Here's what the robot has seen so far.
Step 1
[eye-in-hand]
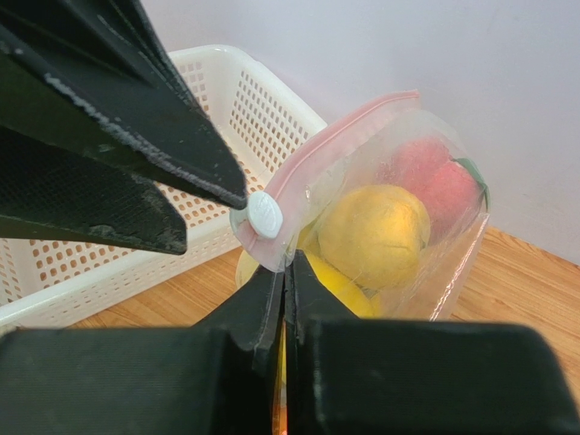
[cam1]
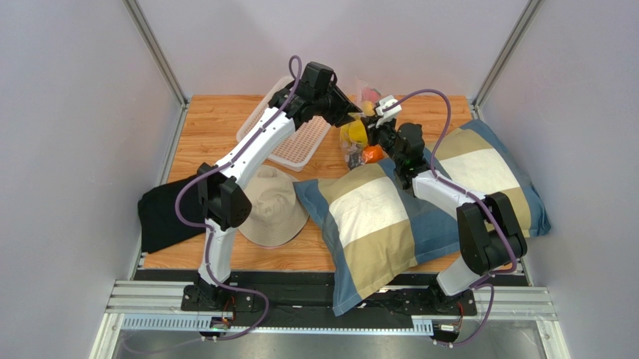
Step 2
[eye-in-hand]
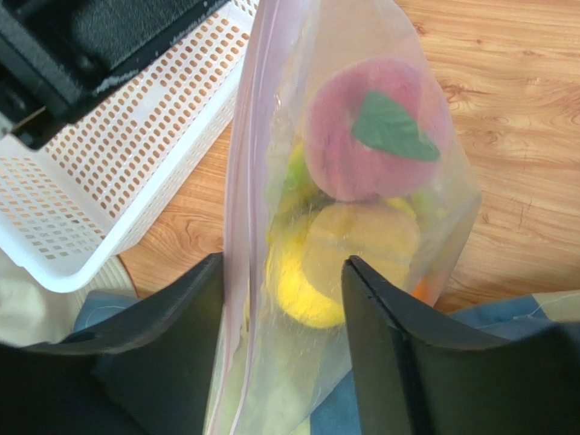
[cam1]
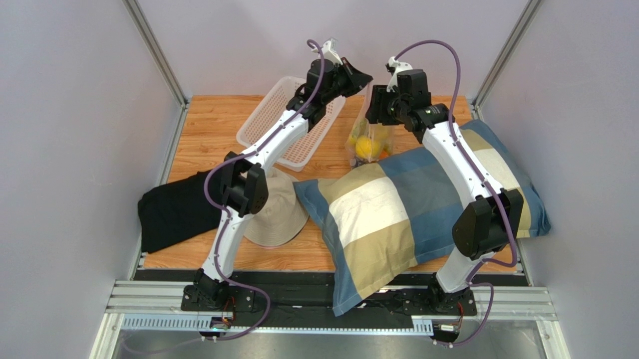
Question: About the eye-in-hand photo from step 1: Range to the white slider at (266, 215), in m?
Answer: 0.120 m

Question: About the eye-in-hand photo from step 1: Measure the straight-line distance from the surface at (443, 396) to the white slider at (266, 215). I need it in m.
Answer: 0.093 m

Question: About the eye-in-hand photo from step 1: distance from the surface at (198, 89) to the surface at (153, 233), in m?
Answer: 0.427 m

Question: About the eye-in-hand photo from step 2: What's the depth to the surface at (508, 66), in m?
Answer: 0.362 m

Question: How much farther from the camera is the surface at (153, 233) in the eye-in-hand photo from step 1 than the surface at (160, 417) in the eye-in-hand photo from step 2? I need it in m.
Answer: 0.035 m

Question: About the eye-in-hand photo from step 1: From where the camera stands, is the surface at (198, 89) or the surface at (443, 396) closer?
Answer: the surface at (443, 396)

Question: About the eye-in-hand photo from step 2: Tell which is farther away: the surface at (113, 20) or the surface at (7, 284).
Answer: the surface at (7, 284)

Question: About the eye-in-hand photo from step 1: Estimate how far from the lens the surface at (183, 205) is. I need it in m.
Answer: 0.445 m

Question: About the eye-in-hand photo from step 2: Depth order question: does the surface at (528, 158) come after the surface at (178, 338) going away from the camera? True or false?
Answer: true

